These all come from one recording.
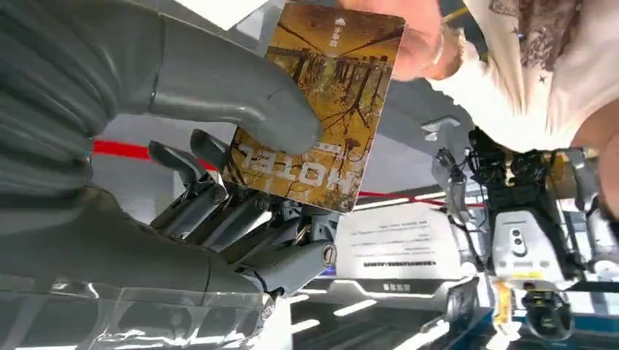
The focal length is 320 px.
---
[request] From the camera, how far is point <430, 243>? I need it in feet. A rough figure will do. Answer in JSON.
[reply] {"answer_ft": 22}
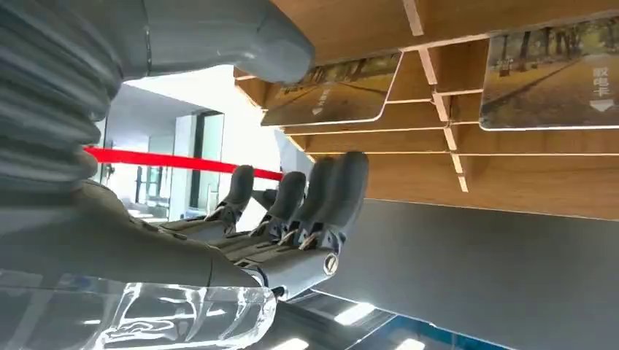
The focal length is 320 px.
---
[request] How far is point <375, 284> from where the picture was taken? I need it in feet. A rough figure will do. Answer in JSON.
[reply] {"answer_ft": 1}
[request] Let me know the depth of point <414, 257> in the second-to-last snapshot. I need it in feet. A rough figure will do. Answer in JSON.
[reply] {"answer_ft": 22}
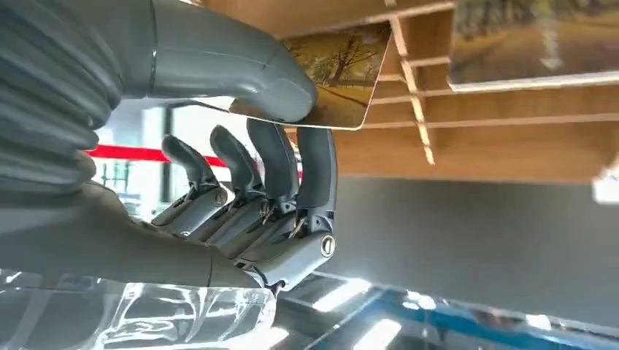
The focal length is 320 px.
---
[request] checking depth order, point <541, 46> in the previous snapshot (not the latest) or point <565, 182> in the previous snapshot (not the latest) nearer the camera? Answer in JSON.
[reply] {"answer": "point <541, 46> in the previous snapshot (not the latest)"}
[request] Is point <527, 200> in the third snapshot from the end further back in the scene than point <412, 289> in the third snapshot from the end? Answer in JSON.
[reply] {"answer": false}
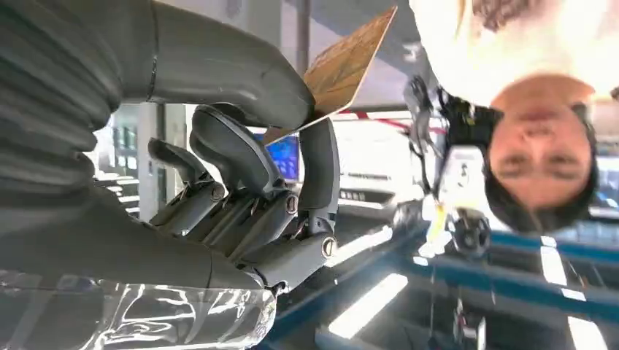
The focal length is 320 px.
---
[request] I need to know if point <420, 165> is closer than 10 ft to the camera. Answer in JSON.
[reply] {"answer": true}
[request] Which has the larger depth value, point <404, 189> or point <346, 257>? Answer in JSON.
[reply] {"answer": "point <404, 189>"}
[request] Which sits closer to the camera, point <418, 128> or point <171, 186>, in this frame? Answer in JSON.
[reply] {"answer": "point <418, 128>"}
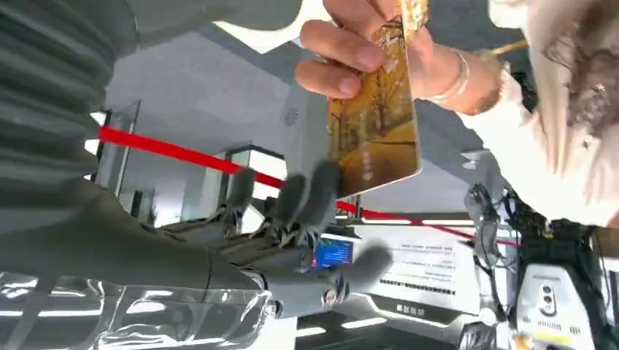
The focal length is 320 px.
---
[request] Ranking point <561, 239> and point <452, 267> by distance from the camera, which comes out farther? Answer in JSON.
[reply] {"answer": "point <452, 267>"}
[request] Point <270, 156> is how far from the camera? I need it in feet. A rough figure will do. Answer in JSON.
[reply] {"answer_ft": 12}
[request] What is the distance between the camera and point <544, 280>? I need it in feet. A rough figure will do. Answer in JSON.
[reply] {"answer_ft": 5}
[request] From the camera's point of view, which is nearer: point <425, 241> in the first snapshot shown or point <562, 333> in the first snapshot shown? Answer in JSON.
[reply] {"answer": "point <562, 333> in the first snapshot shown"}
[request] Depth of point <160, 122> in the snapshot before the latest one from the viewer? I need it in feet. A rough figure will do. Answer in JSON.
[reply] {"answer_ft": 12}
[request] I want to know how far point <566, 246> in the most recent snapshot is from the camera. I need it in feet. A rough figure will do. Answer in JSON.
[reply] {"answer_ft": 5}
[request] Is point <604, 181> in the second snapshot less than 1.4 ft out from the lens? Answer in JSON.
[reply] {"answer": true}
